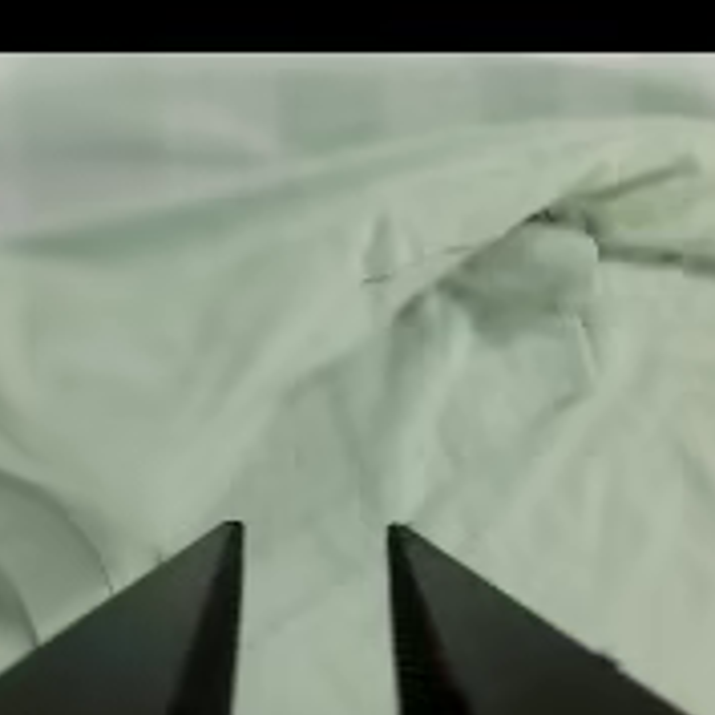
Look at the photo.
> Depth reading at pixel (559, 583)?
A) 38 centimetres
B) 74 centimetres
A
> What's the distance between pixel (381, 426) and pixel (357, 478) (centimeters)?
2 centimetres.
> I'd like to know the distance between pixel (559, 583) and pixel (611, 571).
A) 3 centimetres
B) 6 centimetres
A
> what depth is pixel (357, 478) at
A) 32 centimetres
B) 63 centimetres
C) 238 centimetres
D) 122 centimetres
A
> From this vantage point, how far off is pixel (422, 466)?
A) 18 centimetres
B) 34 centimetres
B
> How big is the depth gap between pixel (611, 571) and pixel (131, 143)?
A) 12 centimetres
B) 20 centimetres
A
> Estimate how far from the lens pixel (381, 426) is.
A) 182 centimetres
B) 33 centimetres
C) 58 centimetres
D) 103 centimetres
B
